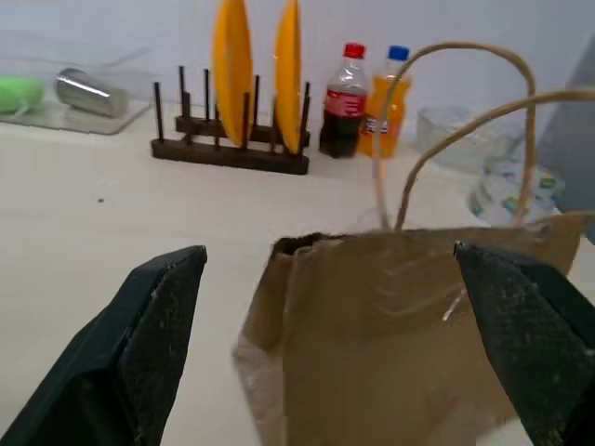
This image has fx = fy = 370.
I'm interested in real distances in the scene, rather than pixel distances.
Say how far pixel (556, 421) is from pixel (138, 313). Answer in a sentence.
The vector from pixel (556, 421) to pixel (138, 313) has a length of 3.1 in.
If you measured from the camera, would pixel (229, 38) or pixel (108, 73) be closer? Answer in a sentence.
Between pixel (229, 38) and pixel (108, 73), the one closer to the camera is pixel (229, 38).
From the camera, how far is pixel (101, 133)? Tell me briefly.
The range from the camera to pixel (101, 133) is 20.5 in.
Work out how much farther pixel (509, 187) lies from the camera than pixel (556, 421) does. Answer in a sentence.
Subtracting the depth of pixel (556, 421) from that of pixel (509, 187) gives 13.7 in.
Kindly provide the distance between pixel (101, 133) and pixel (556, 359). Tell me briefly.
The distance of pixel (101, 133) from pixel (556, 359) is about 22.8 in.
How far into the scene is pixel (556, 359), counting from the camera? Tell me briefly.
The range from the camera to pixel (556, 359) is 2.6 in.
